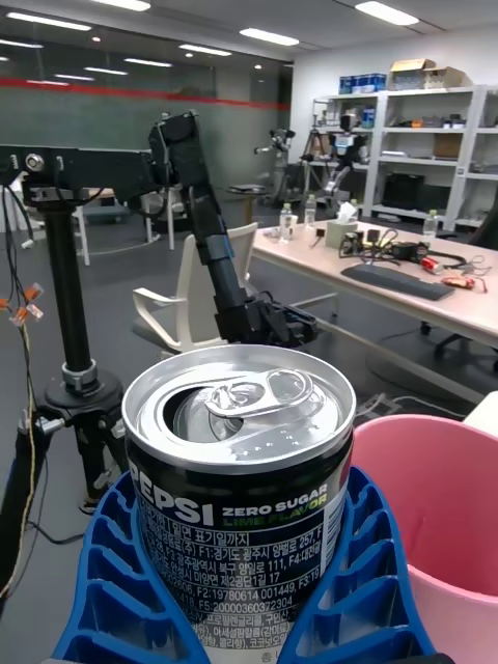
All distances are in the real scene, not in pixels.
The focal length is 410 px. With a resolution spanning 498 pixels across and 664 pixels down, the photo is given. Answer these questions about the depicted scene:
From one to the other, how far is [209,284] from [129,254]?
3248 millimetres

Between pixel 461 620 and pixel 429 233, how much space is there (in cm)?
223.1

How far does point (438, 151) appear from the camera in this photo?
6.142m

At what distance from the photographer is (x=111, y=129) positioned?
6.316 metres

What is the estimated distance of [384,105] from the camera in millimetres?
6373

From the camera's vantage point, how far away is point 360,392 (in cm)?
233.4

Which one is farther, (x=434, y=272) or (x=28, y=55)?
(x=28, y=55)

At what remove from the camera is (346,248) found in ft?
6.589

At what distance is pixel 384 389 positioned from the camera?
2.356 metres

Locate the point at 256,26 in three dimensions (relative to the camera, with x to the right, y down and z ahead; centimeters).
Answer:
(14.1, -445.6, 584.4)

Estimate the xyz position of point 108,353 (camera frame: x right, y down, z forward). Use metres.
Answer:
(-0.892, 0.125, 2.617)

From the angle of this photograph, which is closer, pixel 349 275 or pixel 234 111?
pixel 349 275

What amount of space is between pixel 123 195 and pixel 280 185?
734.7 cm

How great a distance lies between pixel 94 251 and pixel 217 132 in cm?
367.1

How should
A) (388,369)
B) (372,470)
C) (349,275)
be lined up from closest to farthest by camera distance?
(372,470) < (349,275) < (388,369)

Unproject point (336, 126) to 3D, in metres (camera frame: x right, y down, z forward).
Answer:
(1.562, -3.625, 7.062)

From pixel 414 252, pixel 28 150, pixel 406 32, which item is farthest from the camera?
pixel 406 32

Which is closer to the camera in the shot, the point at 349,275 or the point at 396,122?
the point at 349,275

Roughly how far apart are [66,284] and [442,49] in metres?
7.451

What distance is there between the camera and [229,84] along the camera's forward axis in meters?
6.933

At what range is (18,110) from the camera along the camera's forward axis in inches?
225.04

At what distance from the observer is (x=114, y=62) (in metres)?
6.096

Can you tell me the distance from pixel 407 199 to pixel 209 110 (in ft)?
11.990
